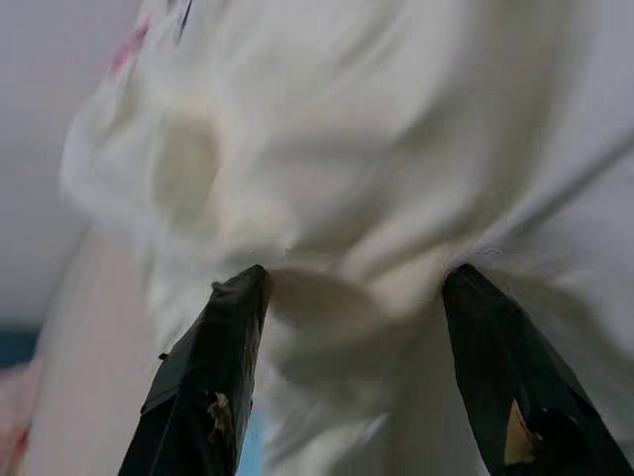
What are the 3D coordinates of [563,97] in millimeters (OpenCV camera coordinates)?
(51, -28, 82)

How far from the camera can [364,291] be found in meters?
0.102

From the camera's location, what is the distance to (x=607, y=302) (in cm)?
8.6

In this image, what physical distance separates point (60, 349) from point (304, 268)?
86.4cm

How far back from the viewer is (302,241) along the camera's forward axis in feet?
0.337

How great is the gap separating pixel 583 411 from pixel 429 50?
6.9cm

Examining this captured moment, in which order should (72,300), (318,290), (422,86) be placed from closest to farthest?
(422,86), (318,290), (72,300)

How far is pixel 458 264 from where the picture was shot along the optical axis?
3.85 inches

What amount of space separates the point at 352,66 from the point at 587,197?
58 millimetres

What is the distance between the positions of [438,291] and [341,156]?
0.136ft

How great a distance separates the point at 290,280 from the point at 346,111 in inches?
1.85

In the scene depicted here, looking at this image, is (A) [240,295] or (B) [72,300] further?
(B) [72,300]

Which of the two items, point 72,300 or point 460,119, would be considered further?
point 72,300

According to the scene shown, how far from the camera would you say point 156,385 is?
71 millimetres

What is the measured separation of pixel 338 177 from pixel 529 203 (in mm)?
43

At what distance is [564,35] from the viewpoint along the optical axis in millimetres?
79

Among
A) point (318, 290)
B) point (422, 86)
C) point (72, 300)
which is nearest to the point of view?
point (422, 86)

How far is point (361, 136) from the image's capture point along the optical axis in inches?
3.40

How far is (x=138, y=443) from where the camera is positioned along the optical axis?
0.061 metres

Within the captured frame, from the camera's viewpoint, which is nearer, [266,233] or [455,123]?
[455,123]

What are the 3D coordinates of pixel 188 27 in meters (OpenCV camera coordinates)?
(-0.051, -0.083, 0.160)

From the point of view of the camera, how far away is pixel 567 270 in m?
0.091

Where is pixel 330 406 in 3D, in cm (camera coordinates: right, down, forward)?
(0.4, 5.1, 11.7)
